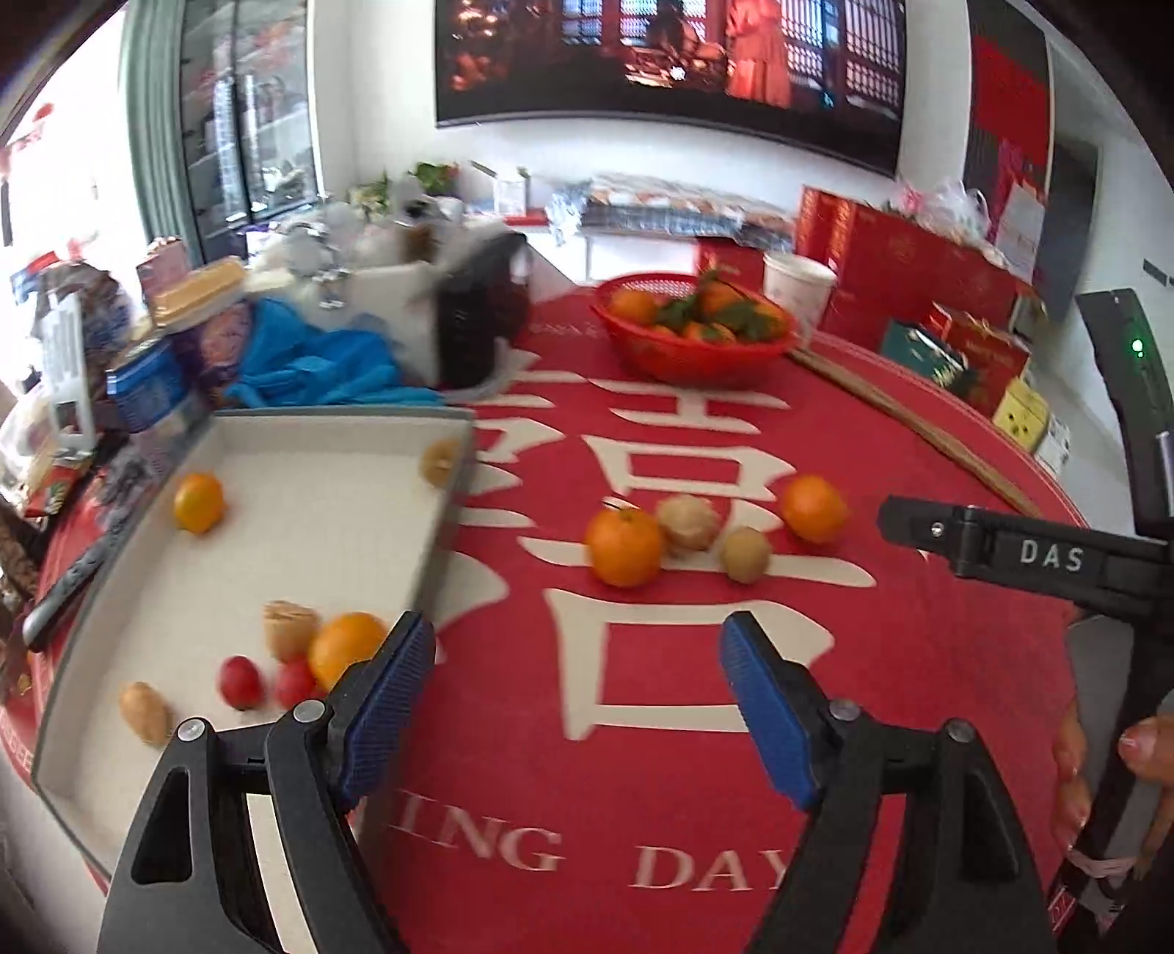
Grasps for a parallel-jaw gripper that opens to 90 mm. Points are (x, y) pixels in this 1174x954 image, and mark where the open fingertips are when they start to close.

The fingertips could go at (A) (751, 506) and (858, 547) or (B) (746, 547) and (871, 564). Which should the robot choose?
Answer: A

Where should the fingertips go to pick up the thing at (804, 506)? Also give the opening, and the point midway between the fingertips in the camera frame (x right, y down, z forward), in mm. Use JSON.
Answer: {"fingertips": [[751, 482], [862, 572]], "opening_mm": 81, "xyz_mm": [123, 12, 219]}

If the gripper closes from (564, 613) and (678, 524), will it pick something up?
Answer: No

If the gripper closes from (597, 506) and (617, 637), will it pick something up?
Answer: Yes

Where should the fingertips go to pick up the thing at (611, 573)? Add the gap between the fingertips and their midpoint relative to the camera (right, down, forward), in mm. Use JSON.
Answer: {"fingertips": [[572, 516], [683, 616]], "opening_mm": 75, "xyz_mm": [22, 28, 203]}

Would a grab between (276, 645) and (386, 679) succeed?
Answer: No

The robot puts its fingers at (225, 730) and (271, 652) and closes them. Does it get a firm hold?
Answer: Yes

